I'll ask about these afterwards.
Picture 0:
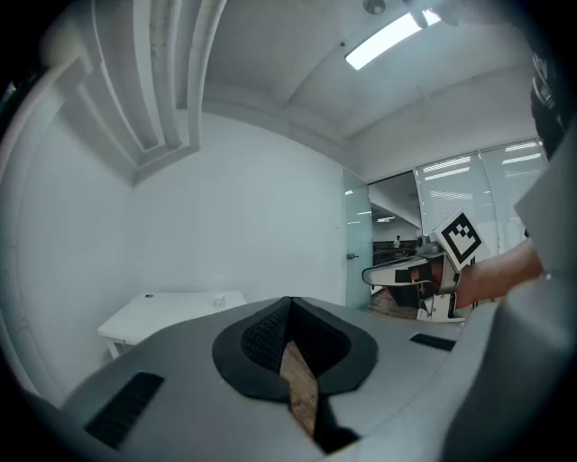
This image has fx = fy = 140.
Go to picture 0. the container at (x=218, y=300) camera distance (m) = 0.73
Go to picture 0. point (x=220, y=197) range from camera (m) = 1.15
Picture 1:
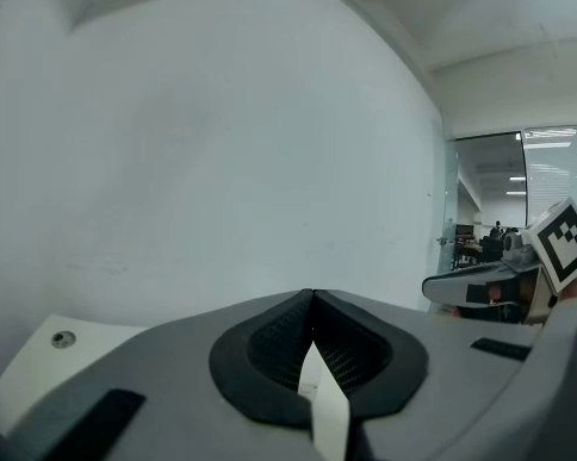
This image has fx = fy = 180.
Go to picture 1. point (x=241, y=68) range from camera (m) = 0.47
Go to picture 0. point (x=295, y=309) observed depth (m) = 0.10
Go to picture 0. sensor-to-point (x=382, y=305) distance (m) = 2.02
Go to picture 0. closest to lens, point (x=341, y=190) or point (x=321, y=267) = point (x=321, y=267)
